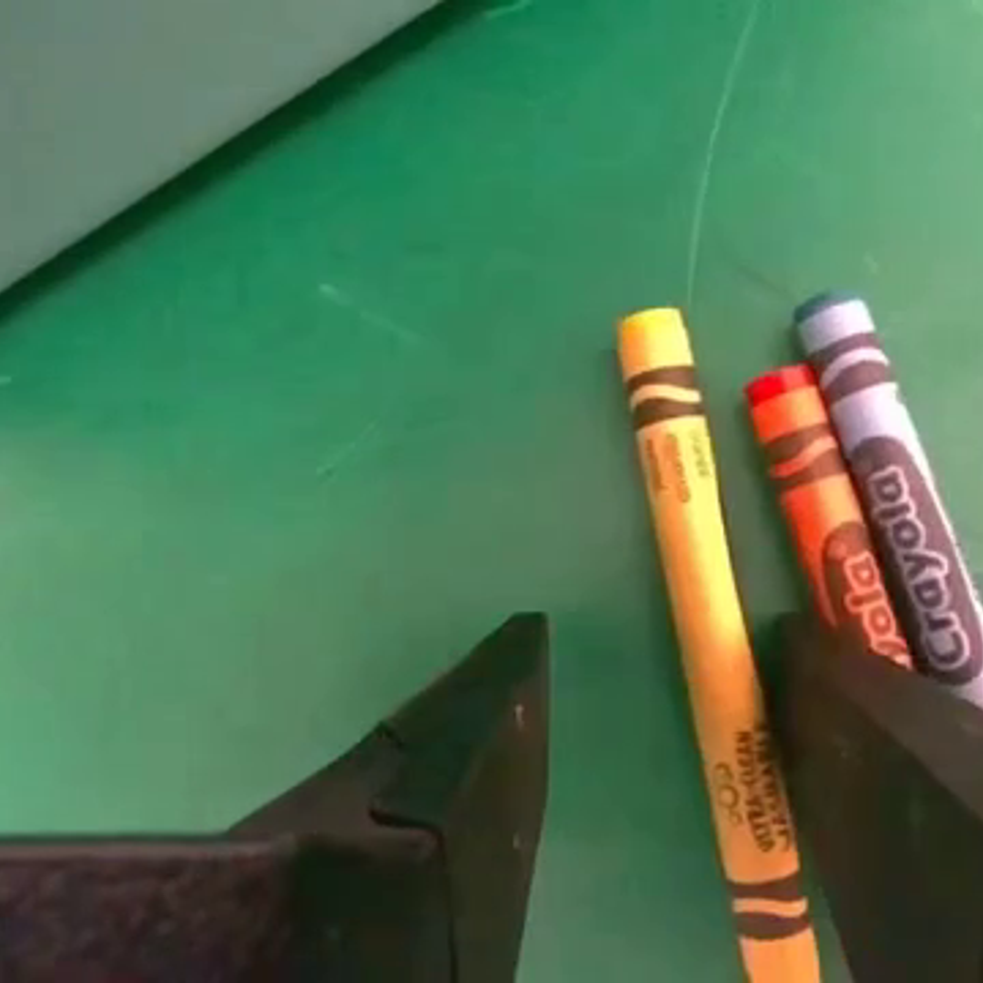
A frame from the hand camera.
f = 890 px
If air were blown at the yellow crayon at (694, 629) from the photo's middle outward, which way would the yellow crayon at (694, 629) be pushed, right or left?

right

Suppose the right side of the image were blacked out. Would the blue-grey crayon at (902, 533) be hidden?

yes

Tap the blue-grey crayon at (902, 533) on its side farthest from the yellow crayon at (694, 629). Does it scoot right or left as the camera sees it?

left

Which half of the picture (right or left) would you mask so that the orange crayon at (804, 506) stays visible?

left

